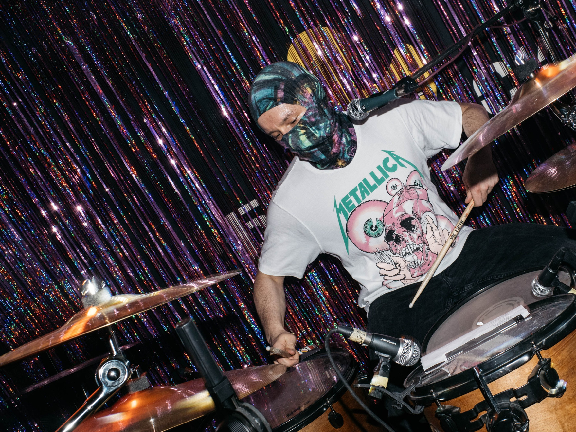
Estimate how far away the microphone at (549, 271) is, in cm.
130.0
